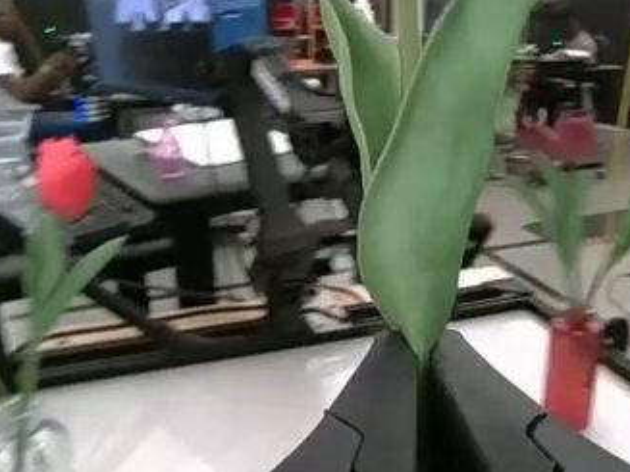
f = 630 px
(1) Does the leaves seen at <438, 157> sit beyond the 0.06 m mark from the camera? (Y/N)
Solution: Y
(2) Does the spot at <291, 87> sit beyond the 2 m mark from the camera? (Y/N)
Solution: N
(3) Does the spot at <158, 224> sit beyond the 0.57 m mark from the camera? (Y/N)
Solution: Y
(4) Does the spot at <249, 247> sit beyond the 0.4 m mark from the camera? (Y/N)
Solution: Y
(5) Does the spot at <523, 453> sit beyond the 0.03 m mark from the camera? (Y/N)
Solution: Y
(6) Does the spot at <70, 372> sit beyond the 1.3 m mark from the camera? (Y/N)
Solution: N
